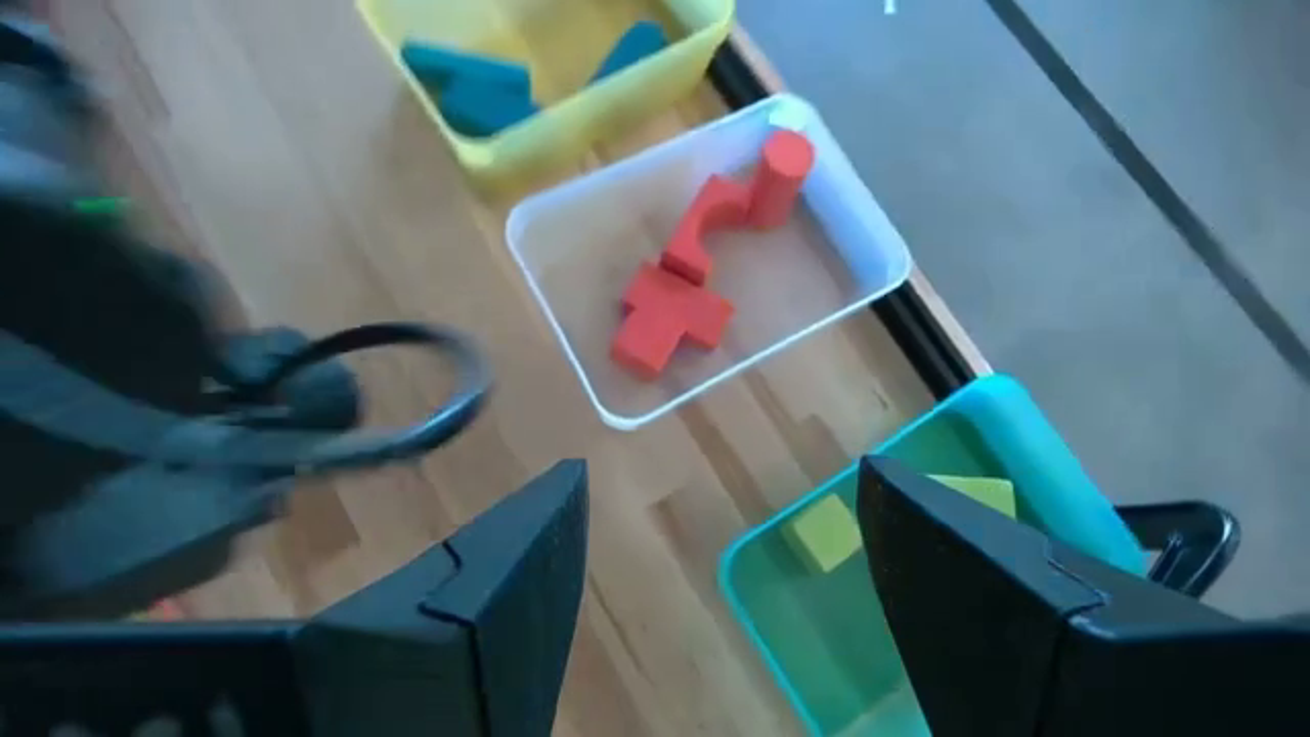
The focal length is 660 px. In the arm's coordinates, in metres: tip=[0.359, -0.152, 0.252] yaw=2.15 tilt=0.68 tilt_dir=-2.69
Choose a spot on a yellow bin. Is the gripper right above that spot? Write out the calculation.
Yellow bin: pixel (547, 82)
Where the gripper would land: (636, 555)
Gap right in the picture ≈ -0.064 m
Gap up in the picture ≈ 0.295 m
Picture right, in the arm's axes = (cos(yaw), sin(yaw)) = (cos(2.15), sin(2.15)) = (-0.547, 0.837)
Picture up, in the arm's axes = (-sin(yaw), cos(yaw)) = (-0.837, -0.547)
Move = gap right * picture right + gap up * picture up = -0.064 * (-0.547, 0.837) + 0.295 * (-0.837, -0.547) = (-0.212, -0.215) m
New position = tip + move = (0.359, -0.152) + (-0.212, -0.215) = (0.147, -0.367) m
Distance to move = sqrt((-0.212)^2 + (-0.215)^2) = 0.302 m
Lined up (within 0.02 m)? 0.302 >= 0.02, so no
